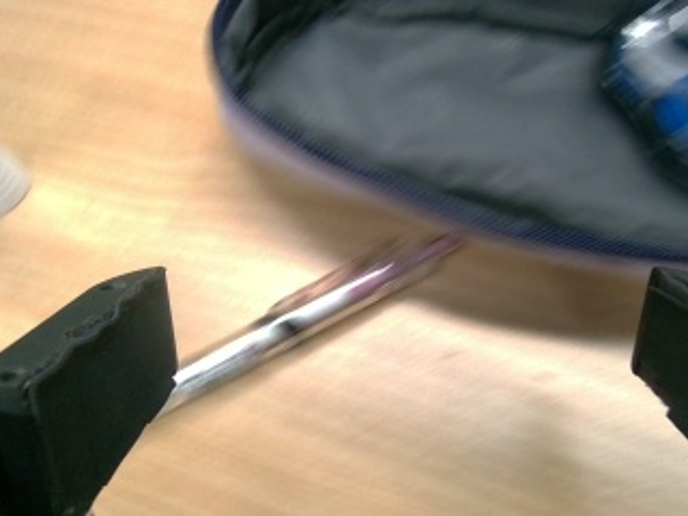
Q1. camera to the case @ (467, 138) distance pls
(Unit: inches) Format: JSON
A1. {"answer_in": 6.3}

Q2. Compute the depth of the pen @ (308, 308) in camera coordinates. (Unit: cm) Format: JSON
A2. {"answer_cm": 13.9}

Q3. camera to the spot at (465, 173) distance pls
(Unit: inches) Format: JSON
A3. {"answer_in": 5.9}

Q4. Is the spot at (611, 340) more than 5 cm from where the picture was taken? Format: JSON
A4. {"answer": true}

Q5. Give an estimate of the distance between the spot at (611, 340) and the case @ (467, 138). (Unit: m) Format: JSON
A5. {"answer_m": 0.079}

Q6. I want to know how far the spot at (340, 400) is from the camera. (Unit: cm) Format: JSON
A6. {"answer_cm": 13.2}

